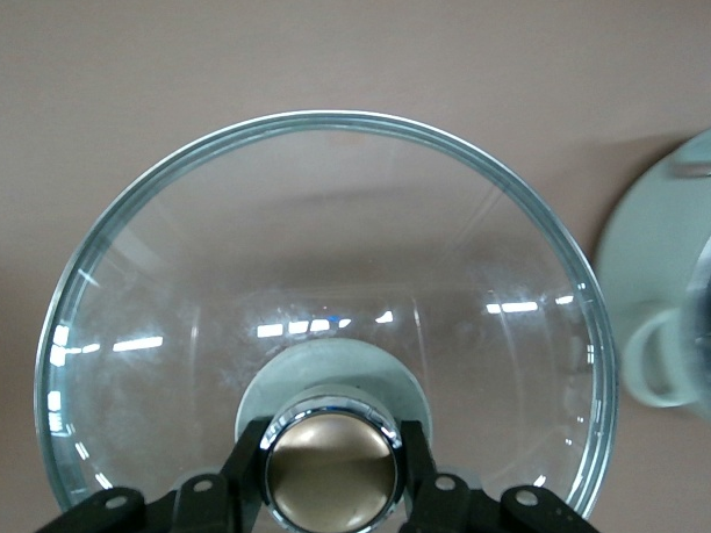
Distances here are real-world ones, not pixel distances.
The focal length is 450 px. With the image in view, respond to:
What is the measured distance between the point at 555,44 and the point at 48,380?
1.393ft

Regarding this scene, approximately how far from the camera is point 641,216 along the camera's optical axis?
0.346m

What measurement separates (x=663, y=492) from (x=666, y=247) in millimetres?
301

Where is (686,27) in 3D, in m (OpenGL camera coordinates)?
(0.279, 0.202, -0.377)

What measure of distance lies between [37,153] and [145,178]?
28.4 cm

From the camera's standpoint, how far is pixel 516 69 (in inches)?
15.02

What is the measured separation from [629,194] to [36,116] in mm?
504

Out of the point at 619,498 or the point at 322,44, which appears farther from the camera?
the point at 619,498

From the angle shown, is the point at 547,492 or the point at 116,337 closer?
the point at 547,492

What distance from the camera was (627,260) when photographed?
35.0cm

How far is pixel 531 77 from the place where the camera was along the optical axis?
1.255 ft

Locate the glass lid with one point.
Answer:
(325, 258)

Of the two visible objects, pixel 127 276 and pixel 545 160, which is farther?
pixel 545 160

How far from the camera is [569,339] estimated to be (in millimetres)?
204

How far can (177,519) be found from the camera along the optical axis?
97 millimetres

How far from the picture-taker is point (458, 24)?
0.375m

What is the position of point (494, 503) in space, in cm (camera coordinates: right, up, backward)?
(3.5, -6.0, -11.2)

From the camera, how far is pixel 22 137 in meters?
0.386
